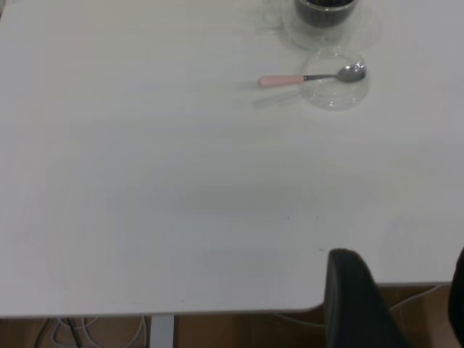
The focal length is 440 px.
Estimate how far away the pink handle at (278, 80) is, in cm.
56.7
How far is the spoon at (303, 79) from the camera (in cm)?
55.5
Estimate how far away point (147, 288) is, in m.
0.457
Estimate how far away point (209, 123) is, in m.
0.539
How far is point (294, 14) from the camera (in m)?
0.573
